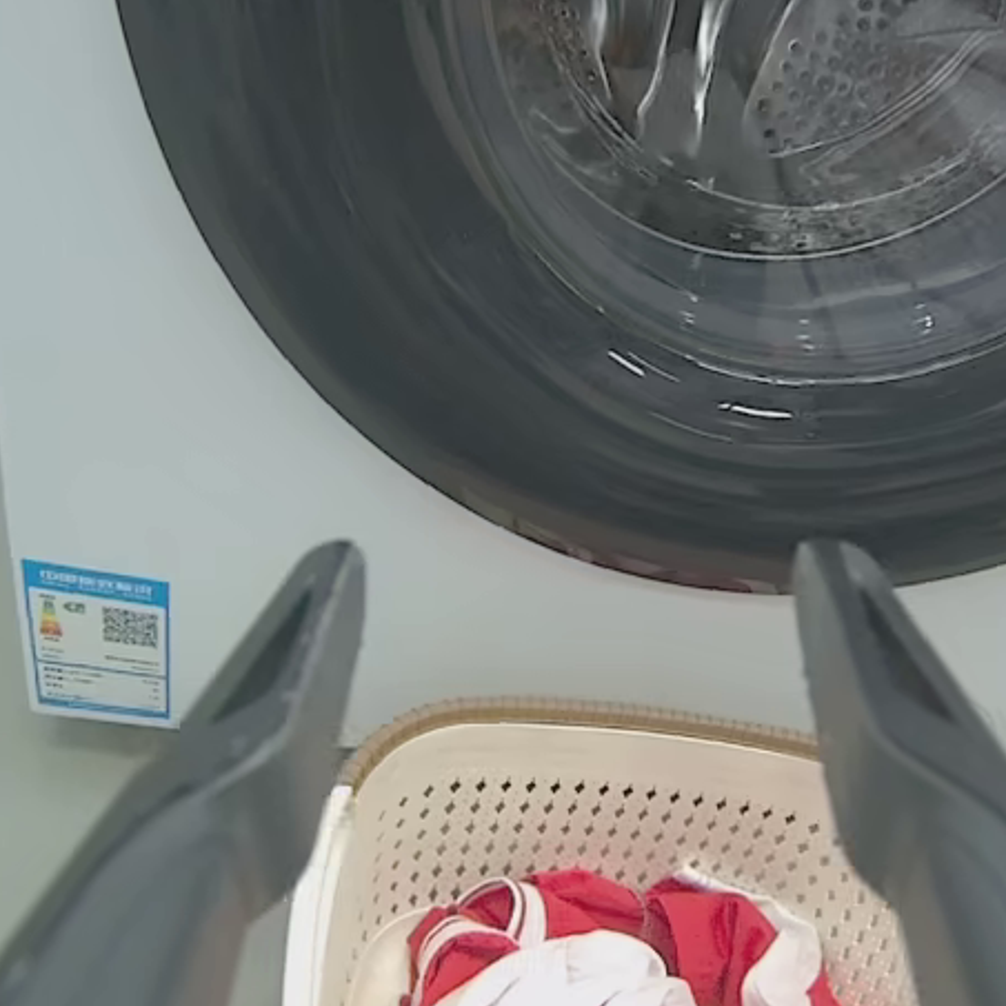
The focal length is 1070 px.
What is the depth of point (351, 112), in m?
0.37
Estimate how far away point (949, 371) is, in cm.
45.3
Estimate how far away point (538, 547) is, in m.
0.50
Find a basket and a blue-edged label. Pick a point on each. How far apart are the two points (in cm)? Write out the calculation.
Basket: at (507, 785), depth ≈ 53.9 cm
Blue-edged label: at (101, 618), depth ≈ 53.8 cm
Offset in the image plane ≈ 22.3 cm
Depth offset = 53.9 - 53.8 = 0.1 cm
Total distance = √(offset in the image plane² + depth offset²) = √(22.3² + 0.1²) = 22.3 cm
